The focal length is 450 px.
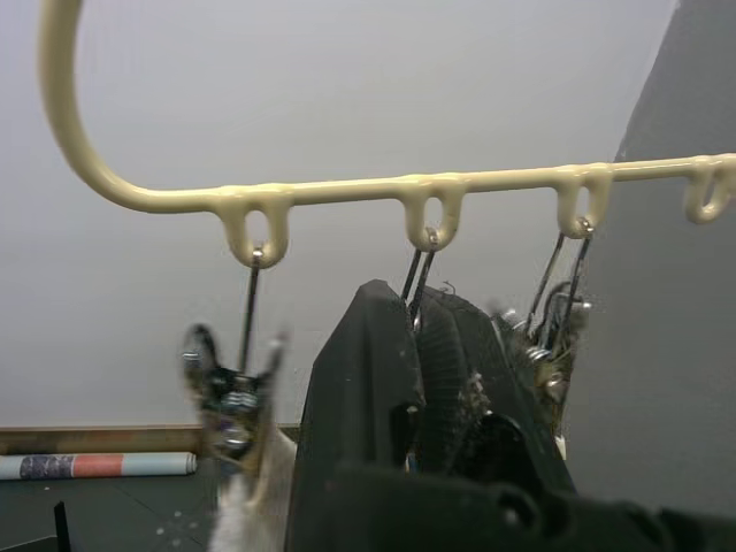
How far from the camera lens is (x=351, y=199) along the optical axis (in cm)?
11.3

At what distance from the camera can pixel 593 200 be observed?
0.453 feet

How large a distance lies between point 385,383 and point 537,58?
67.2cm

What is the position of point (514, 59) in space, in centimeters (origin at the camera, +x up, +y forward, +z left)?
(29.3, 61.0, -19.8)

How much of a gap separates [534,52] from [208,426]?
0.655 metres

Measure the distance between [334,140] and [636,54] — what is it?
1.498 feet

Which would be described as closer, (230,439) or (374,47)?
(230,439)

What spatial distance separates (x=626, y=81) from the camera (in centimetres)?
66.2

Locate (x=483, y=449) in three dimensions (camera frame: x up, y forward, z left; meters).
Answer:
(-0.025, 0.065, -0.017)

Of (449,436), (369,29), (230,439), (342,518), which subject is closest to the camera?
(342,518)

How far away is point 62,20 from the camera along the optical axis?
72mm

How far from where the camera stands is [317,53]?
0.561 m

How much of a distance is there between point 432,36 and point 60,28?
0.583 metres

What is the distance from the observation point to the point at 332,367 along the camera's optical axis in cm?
7.4

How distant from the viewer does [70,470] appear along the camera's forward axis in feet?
2.459

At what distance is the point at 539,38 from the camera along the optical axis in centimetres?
60.1

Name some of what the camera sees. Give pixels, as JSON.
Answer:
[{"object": "pale-yellow clip hanger", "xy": [345, 188]}]
